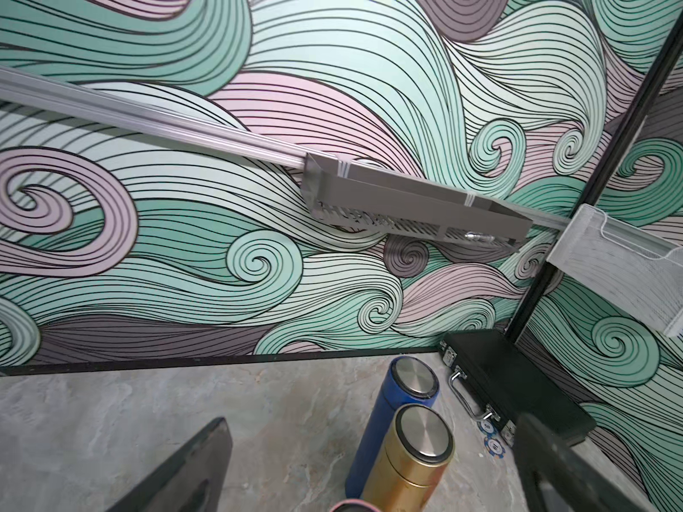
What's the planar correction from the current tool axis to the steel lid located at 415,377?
2.0 inches right / 7.1 inches down
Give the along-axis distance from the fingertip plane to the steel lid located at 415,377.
Approx. 7.1 inches
